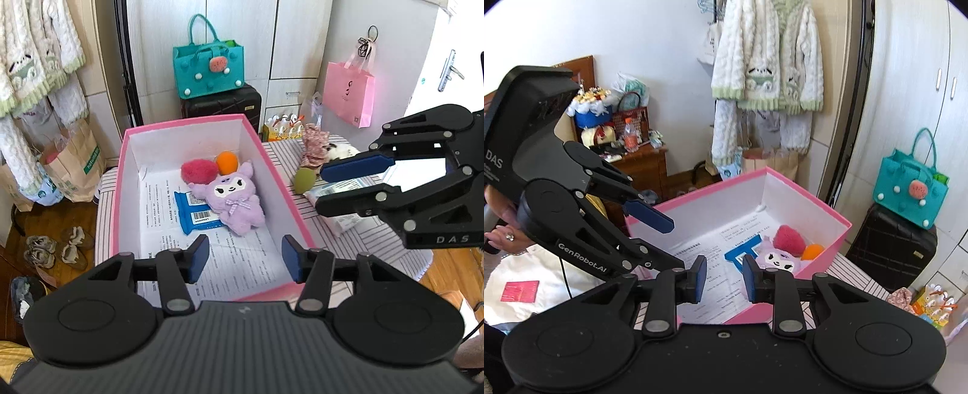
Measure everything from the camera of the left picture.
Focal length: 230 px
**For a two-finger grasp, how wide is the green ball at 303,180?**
0.040 meters.

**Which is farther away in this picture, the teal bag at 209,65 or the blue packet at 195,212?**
The teal bag.

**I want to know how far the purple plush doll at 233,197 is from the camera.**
0.328 meters.

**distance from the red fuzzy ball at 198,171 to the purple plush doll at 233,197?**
0.089 meters.

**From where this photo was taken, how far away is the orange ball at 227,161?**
0.405 meters.

